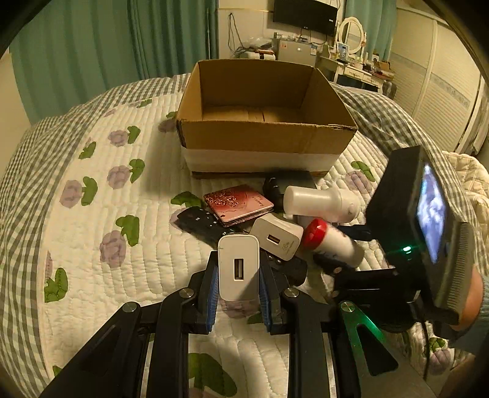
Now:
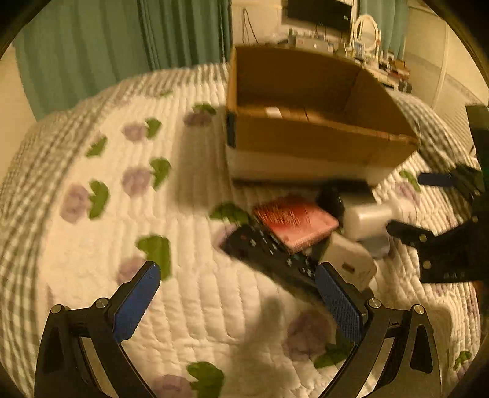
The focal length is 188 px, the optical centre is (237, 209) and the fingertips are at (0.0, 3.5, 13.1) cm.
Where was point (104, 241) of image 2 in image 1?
[92, 221]
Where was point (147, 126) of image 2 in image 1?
[128, 132]
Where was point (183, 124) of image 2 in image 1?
[157, 129]
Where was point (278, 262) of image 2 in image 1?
[217, 234]
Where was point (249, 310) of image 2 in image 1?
[192, 269]
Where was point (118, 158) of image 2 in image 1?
[104, 159]
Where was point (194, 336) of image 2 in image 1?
[152, 290]
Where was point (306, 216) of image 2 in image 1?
[245, 199]
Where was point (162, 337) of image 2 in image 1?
[130, 292]
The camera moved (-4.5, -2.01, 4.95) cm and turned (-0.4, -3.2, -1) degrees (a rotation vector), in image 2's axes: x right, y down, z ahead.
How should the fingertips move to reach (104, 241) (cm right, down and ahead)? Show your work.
In image 1: (92, 221)
Lens distortion: too large to triangulate
Depth by eye ≈ 14.8 cm
Right of the camera ≈ -12.9 cm
Down from the camera ≈ 3.1 cm
Offset = (right, down, depth) − fingertips = (-12.9, 3.1, 14.8) − (0.0, 3.5, 13.1) = (-12.9, -0.4, 1.7) cm
Between the fingers? no
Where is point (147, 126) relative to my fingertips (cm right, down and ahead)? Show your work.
In image 1: (128, 132)
Lens distortion: too large to triangulate
Depth by eye ≈ 25.0 cm
Right of the camera ≈ -14.1 cm
Down from the camera ≈ -13.0 cm
Offset = (right, down, depth) − fingertips = (-14.1, -13.0, 25.0) − (0.0, 3.5, 13.1) = (-14.1, -16.5, 11.9) cm
Between the fingers? no
